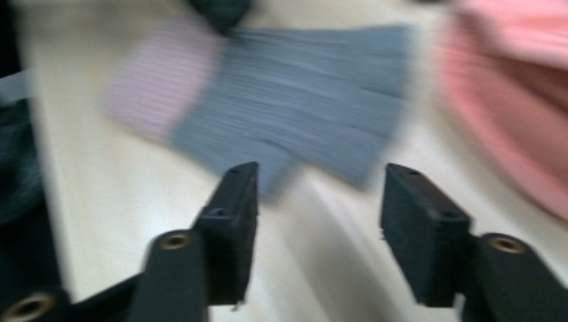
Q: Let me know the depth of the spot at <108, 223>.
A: Roughly 158mm from the viewpoint.
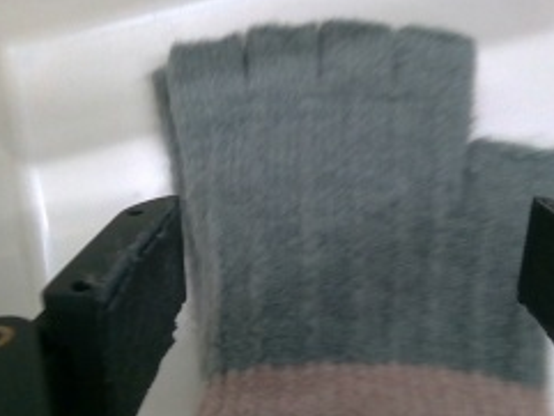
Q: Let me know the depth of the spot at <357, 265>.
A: Roughly 145mm from the viewpoint.
